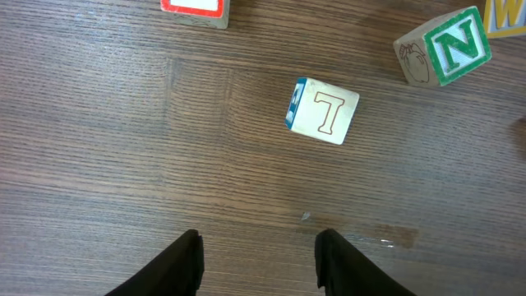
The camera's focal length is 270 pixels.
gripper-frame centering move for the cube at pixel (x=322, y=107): right: 3 centimetres, up: 3 centimetres
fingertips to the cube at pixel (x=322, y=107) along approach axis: 7 centimetres
